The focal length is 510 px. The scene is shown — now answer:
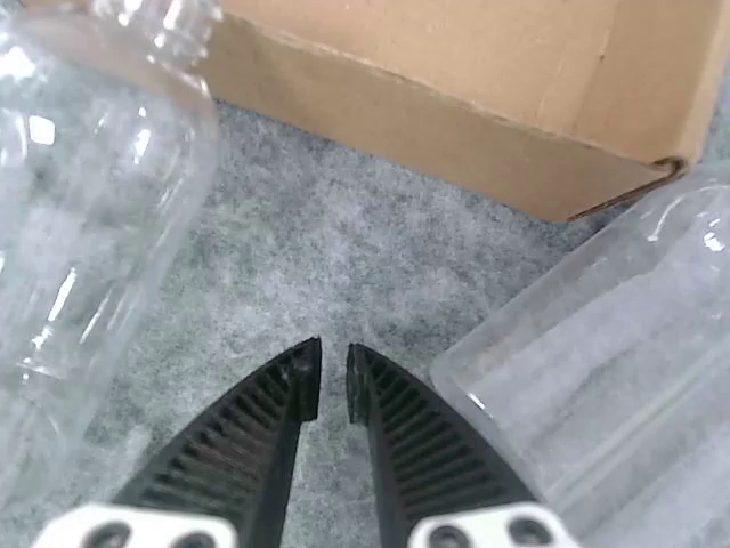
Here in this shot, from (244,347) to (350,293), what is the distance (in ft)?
0.105

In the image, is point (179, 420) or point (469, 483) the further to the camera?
point (179, 420)

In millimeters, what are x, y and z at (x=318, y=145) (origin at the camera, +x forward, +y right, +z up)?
(145, -16, 36)

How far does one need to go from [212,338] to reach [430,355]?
0.195 feet

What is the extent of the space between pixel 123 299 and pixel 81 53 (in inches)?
2.68

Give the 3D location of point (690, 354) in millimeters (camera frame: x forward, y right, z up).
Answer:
(147, 90, -23)

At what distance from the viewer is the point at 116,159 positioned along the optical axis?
0.461ft

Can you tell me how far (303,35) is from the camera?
149 millimetres

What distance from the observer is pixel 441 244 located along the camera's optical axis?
145 mm

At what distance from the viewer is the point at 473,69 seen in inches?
5.90

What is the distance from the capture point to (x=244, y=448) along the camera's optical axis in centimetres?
9.1

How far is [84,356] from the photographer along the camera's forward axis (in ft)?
0.448

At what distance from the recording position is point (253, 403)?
0.103m

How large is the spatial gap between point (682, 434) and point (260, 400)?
11.8cm

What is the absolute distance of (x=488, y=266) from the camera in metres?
0.145

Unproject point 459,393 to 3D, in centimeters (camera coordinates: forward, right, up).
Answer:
(14.1, 2.3, -3.3)

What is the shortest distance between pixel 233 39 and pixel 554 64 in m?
0.094

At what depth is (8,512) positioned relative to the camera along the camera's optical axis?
132 mm

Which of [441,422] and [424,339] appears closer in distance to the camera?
[441,422]

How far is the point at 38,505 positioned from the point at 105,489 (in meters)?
0.018

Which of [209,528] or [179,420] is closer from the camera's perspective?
[209,528]
